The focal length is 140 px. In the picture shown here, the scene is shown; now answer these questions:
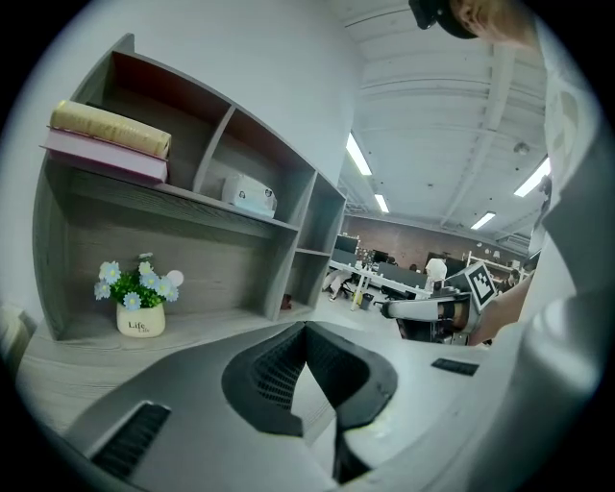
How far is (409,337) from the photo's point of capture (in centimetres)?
19.4

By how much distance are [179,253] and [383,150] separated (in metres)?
2.967

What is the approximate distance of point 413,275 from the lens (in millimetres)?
2074

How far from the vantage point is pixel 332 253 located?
674 millimetres

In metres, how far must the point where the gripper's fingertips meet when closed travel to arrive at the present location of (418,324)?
0.208

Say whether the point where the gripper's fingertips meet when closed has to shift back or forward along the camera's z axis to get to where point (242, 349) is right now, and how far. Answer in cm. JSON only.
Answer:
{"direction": "back", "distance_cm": 4.6}

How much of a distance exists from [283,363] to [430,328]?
0.257 m

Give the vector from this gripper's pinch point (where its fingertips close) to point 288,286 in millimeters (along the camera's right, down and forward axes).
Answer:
(-100, 151, 580)

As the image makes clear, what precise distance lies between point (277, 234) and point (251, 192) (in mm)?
199

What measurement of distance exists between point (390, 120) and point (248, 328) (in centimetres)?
258.9

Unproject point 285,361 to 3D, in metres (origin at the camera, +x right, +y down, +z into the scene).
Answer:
(-0.014, 0.074, 0.077)

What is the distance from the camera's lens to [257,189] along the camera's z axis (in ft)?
1.254

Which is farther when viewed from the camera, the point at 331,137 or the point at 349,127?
the point at 349,127

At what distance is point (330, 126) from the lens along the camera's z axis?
64.6 cm

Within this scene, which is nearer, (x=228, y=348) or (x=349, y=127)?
(x=228, y=348)

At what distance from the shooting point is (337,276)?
10.289 feet

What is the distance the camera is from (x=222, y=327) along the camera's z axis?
0.362m

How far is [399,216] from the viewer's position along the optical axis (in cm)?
442.8

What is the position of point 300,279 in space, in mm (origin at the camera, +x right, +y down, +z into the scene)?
(-39, 178, 743)

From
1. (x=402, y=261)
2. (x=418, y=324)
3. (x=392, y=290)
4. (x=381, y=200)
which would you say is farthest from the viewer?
(x=402, y=261)

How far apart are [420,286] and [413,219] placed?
125.37 inches

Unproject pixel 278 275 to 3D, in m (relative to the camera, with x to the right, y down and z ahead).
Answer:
(-0.103, 0.106, 0.497)

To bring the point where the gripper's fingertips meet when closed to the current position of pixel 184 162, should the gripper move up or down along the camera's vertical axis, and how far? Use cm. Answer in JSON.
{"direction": "up", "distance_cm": 26.0}

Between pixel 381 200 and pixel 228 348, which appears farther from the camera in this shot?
pixel 381 200

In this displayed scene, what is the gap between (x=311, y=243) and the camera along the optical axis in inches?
29.13

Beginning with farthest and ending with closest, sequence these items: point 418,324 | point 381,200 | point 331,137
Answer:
point 381,200 > point 331,137 > point 418,324

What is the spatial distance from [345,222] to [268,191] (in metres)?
5.193
